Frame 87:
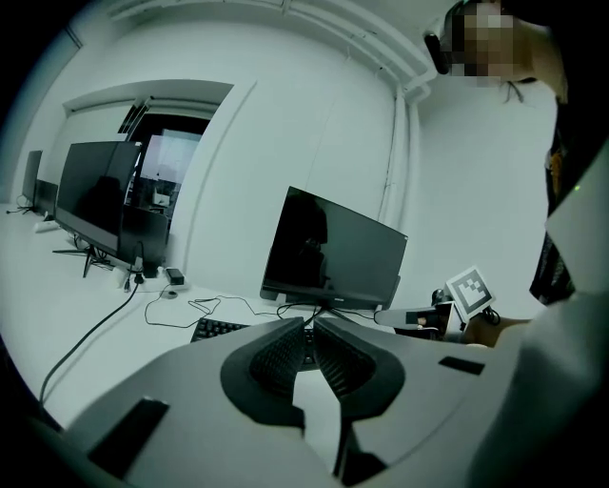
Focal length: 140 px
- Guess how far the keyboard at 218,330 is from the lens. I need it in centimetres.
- Roughly 29.9 cm from the viewpoint.
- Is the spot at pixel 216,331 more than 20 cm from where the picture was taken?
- yes
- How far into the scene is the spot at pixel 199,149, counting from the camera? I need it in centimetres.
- 50.0 cm, roughly.
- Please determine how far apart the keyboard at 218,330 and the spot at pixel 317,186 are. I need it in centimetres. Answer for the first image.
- Close to 73.4 cm.
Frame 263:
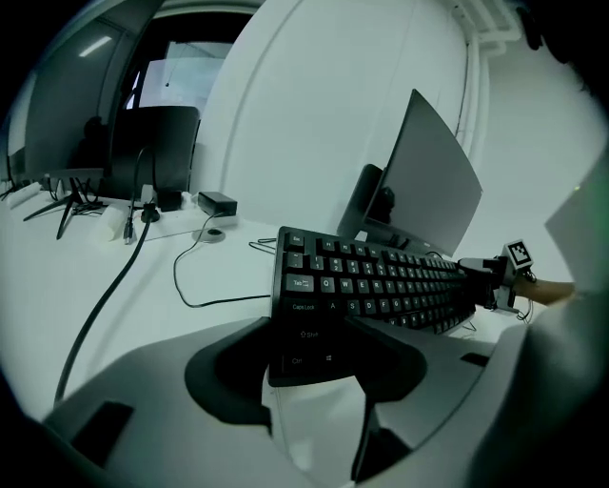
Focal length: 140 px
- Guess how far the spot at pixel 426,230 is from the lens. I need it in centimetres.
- Estimated at 39.0 cm.
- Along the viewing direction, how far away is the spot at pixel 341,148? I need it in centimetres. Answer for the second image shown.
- The camera is 42.1 cm from the spot at pixel 341,148.
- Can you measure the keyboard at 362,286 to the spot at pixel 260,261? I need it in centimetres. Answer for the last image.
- About 18.7 cm, straight-line.
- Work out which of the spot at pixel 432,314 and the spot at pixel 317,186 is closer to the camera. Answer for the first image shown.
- I'd say the spot at pixel 432,314.
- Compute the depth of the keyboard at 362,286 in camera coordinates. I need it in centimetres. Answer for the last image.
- The depth is 10.7 cm.
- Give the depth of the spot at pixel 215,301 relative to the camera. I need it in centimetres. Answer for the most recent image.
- The camera is 15.0 cm from the spot at pixel 215,301.
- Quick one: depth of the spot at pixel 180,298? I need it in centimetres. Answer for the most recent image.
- I'd say 13.2 cm.
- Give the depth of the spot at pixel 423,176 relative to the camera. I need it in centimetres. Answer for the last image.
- 29.4 cm from the camera.
